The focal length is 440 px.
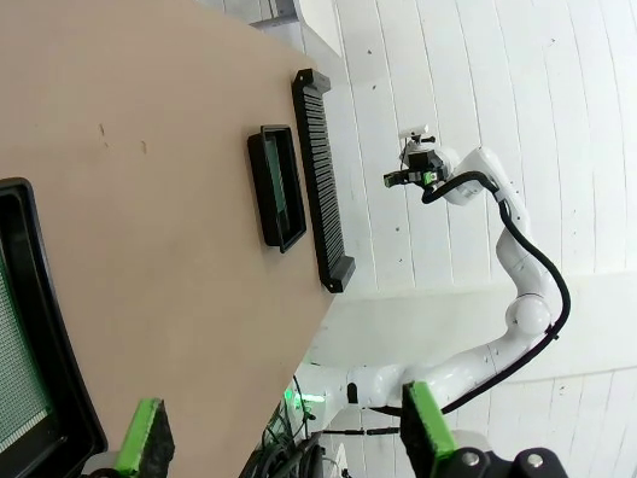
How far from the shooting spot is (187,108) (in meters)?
0.455

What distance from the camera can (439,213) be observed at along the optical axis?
2.047 metres

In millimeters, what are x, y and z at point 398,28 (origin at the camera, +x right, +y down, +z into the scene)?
(387, -1002, 1896)

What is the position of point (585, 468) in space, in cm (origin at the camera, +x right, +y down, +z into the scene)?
(170.0, 140.1, 210.3)

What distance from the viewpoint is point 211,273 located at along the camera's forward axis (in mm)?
486

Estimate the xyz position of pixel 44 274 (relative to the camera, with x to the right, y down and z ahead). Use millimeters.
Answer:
(-162, 19, 223)

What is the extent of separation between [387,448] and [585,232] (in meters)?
1.619

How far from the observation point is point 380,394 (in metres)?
1.056

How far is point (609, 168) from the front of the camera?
180.4 centimetres

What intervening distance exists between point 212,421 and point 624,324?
86.54 inches

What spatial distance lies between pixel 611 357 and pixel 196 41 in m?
2.349

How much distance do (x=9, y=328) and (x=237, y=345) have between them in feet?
1.089

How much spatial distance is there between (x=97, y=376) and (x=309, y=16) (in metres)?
1.122

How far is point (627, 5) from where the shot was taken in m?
1.574

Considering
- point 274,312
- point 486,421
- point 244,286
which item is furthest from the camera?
point 486,421

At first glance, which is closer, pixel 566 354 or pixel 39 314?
pixel 39 314

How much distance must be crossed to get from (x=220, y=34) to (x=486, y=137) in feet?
5.478

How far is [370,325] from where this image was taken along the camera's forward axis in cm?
216.7

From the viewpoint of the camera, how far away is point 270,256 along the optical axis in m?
0.667

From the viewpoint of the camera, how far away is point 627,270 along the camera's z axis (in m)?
1.860

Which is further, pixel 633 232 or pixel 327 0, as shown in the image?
pixel 633 232

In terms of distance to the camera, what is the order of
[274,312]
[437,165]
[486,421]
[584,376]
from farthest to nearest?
[486,421] > [584,376] > [437,165] > [274,312]

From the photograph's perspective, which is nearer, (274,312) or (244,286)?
(244,286)
